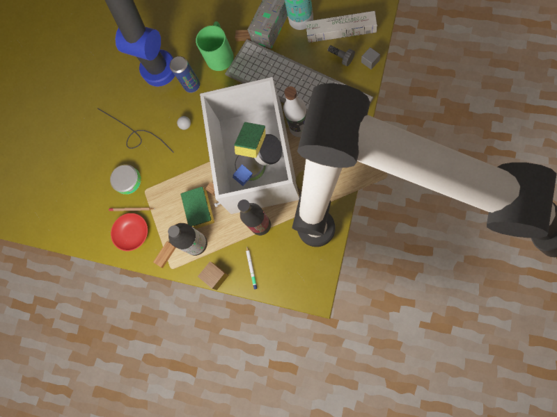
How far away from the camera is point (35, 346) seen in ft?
7.738

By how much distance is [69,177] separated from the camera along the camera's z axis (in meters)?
1.583

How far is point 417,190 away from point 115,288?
4.703ft

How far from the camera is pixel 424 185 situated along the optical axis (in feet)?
2.284

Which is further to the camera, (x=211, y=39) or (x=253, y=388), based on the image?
(x=253, y=388)

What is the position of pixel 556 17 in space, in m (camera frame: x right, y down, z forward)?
(1.277, -0.880, 2.376)

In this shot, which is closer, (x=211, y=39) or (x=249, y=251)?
(x=249, y=251)

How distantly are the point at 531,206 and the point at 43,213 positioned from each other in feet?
4.492

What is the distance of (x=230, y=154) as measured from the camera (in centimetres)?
151.9

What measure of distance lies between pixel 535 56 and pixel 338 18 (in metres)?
1.282

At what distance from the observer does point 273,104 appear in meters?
1.509

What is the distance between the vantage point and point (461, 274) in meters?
2.168

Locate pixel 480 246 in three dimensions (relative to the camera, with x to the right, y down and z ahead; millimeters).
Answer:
(851, 160, 2184)

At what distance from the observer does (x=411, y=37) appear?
2454 mm

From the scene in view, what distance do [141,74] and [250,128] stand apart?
17.63 inches

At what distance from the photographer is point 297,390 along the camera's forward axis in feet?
7.061

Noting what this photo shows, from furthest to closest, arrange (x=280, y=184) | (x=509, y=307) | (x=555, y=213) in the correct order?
(x=509, y=307), (x=280, y=184), (x=555, y=213)

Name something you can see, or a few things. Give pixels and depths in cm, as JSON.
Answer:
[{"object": "block", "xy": [213, 276], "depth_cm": 139.2}, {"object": "bolt", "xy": [342, 54], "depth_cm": 151.4}, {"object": "sponge", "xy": [197, 208], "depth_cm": 145.4}]
